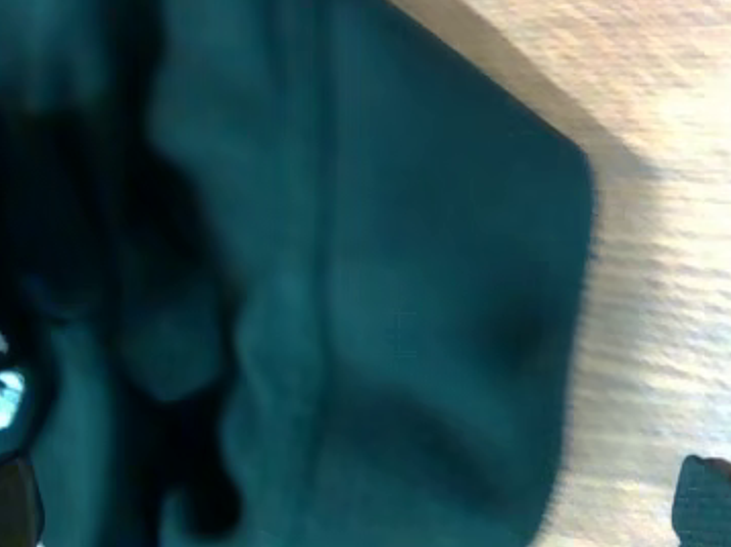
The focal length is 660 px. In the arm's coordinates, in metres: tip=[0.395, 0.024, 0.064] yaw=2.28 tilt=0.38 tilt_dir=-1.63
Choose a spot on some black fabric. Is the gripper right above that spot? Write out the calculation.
Black fabric: pixel (99, 123)
Where the gripper would land: (429, 380)
Gap right in the picture: about -0.071 m
Gap up in the picture: about 0.052 m
Picture right, in the arm's axes = (cos(yaw), sin(yaw)) = (cos(2.28), sin(2.28)) = (-0.651, 0.759)
Picture up, in the arm's axes = (-sin(yaw), cos(yaw)) = (-0.759, -0.651)
Move = gap right * picture right + gap up * picture up = -0.071 * (-0.651, 0.759) + 0.052 * (-0.759, -0.651) = (0.007, -0.088) m
Target = tip + move = (0.395, 0.024) + (0.007, -0.088) = (0.402, -0.064) m
Distance to move = sqrt(0.007^2 + (-0.088)^2) = 0.088 m
Lined up (within 0.02 m)? 0.088 >= 0.02, so no
